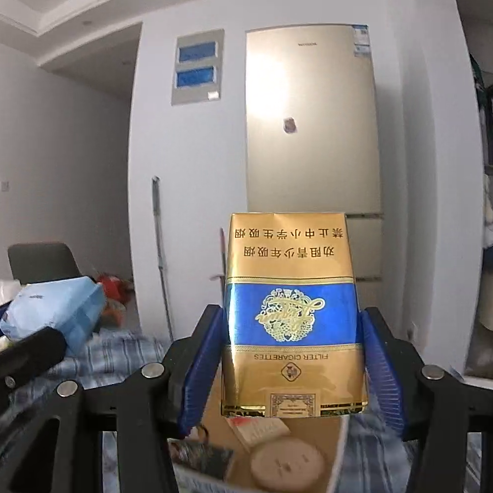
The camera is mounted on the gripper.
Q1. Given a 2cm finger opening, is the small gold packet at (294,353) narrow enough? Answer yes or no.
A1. no

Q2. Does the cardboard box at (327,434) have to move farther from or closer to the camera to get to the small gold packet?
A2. closer

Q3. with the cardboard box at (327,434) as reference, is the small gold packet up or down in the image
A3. up

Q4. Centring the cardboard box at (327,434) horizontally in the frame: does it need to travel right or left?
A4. left

